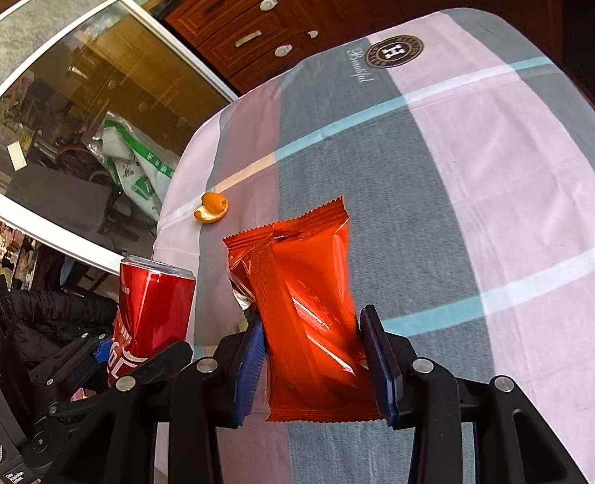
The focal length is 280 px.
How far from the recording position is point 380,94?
267 millimetres

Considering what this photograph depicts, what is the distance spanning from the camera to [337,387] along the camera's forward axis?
96 mm

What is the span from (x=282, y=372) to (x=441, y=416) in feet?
0.212

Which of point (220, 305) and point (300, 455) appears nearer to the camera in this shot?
point (300, 455)

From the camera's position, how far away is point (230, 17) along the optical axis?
0.831m

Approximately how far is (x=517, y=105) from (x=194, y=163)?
456 millimetres

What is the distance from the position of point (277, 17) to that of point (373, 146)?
100.7 cm

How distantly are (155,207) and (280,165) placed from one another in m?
0.923

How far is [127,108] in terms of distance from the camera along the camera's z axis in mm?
842

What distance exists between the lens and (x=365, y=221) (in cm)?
22.0

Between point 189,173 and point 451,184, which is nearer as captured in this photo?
point 451,184

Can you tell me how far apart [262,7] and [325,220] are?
3.730 feet

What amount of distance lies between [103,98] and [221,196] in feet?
4.203

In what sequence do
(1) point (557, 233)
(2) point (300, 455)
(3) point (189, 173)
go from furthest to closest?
(3) point (189, 173)
(2) point (300, 455)
(1) point (557, 233)

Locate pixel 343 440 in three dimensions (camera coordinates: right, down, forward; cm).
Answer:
(3.0, 13.9, 15.9)

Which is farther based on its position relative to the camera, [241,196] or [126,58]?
[126,58]

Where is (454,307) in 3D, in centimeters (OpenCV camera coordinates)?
(10.0, 4.2, 15.7)

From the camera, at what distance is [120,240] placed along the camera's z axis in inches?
65.90

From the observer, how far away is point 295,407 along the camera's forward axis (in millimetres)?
98

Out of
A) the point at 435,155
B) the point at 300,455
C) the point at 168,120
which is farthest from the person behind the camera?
the point at 168,120

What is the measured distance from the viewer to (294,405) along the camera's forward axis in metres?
0.099

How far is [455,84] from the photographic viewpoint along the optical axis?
217 millimetres

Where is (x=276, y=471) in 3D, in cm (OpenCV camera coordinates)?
(-2.1, 18.6, 17.2)
